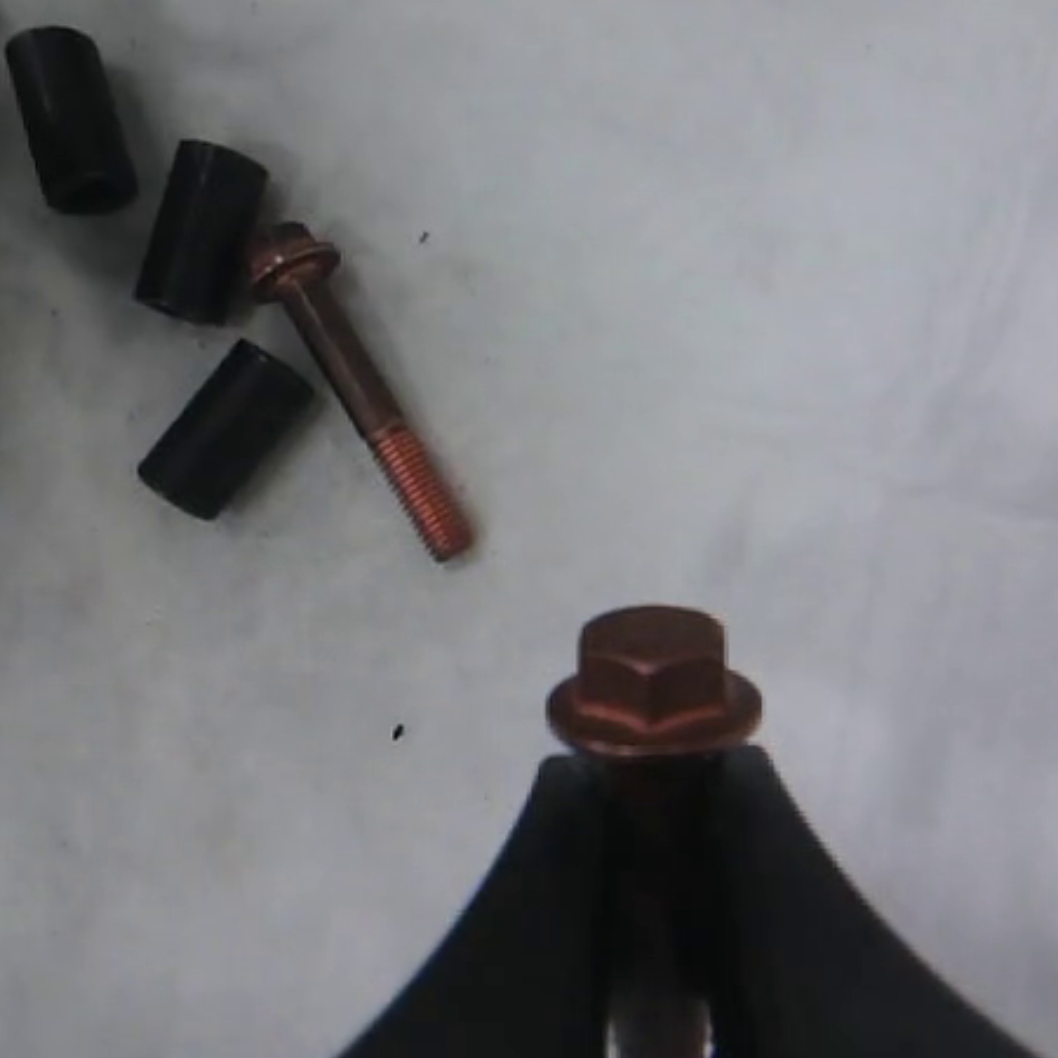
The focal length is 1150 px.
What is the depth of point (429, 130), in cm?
23.7
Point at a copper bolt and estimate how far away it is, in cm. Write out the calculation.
Position in the image: (292, 264)
Edges: (267, 231), (472, 530)
Span in pixels = √((472 - 267)² + (530 - 231)²) = 363 px
Real span ≈ 7.0 cm
Distance = focal length × real span / span in pixels = 1150 × 7.0 / 363 = 22.2 cm
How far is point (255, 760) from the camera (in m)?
0.230
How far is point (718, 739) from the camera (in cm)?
9.4
